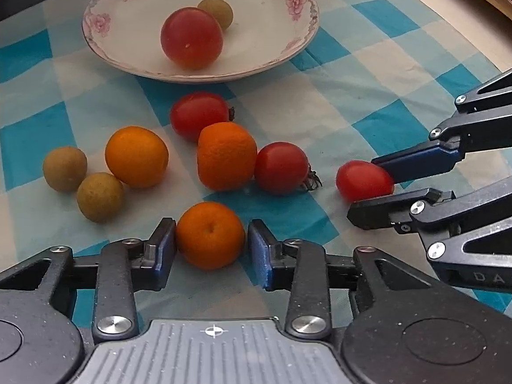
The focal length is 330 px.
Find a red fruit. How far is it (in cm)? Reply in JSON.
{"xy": [191, 35], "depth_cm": 20.5}
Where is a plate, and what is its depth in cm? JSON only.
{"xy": [274, 23], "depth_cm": 25.9}
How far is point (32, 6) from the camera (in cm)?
29.9
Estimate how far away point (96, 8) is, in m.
0.24
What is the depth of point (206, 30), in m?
0.21
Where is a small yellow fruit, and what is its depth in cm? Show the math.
Location: (100, 194)
Edge pixels: (82, 181), (117, 212)
Size in the image = √((117 − 82)² + (212 − 181)²) = 47 px
Actual size ≈ 2.4 cm
Distance = focal length × actual size ÷ size in the image = 330 × 2.4 ÷ 47 = 16.9 cm
